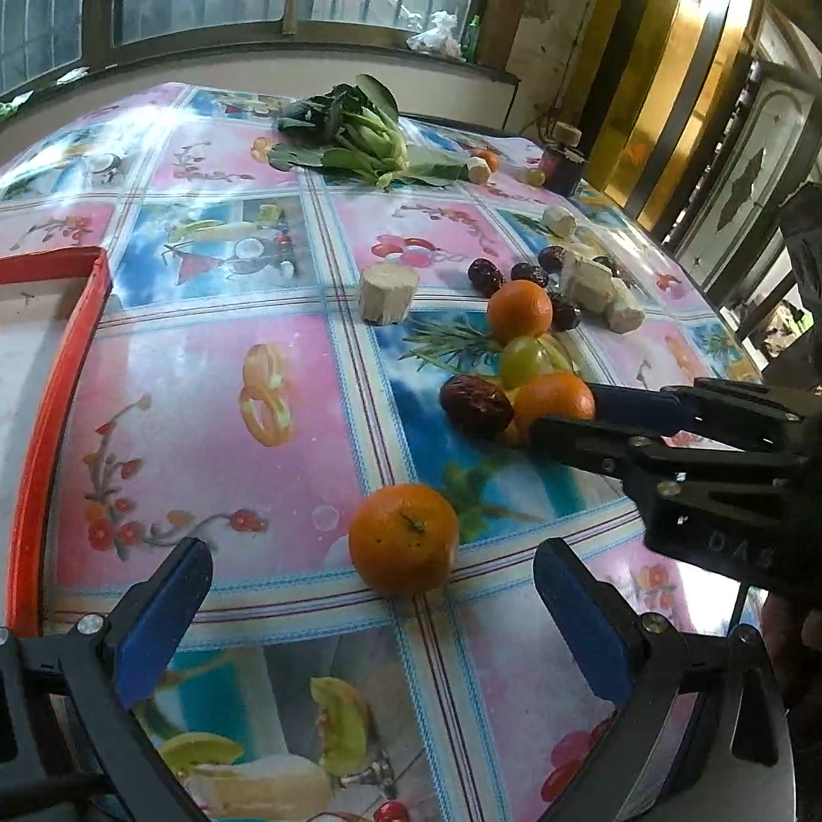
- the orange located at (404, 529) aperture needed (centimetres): 3.1
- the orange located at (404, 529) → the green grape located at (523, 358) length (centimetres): 10.1
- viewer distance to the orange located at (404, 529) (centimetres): 10.0
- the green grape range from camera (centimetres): 16.0
